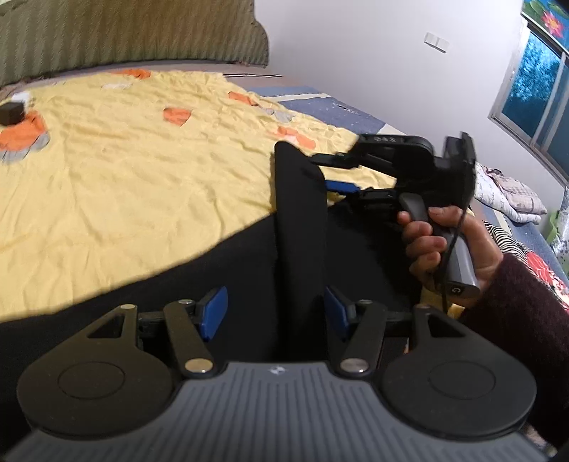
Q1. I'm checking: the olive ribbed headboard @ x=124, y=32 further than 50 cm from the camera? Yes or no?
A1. Yes

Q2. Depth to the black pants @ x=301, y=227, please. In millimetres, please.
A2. Around 239 mm

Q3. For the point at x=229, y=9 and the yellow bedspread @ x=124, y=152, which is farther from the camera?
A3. The point at x=229, y=9

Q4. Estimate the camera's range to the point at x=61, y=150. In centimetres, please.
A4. Around 23.8 cm

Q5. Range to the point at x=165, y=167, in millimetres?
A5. Around 279 mm

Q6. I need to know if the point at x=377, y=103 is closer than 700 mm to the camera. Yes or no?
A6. No

